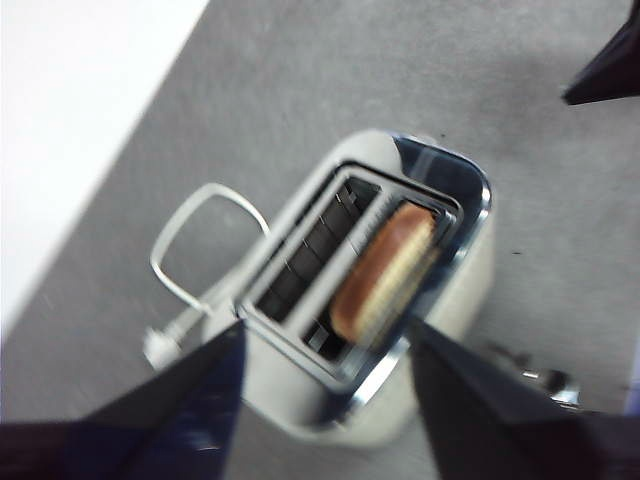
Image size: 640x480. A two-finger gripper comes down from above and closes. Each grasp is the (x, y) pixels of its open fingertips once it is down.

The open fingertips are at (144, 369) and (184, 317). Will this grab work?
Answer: Yes

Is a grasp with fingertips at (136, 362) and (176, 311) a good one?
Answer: No

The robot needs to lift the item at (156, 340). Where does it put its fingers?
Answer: [[157, 328], [172, 357]]

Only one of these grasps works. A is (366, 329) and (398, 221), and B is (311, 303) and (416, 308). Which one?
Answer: B

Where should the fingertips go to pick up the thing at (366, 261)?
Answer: [[326, 279], [444, 265]]

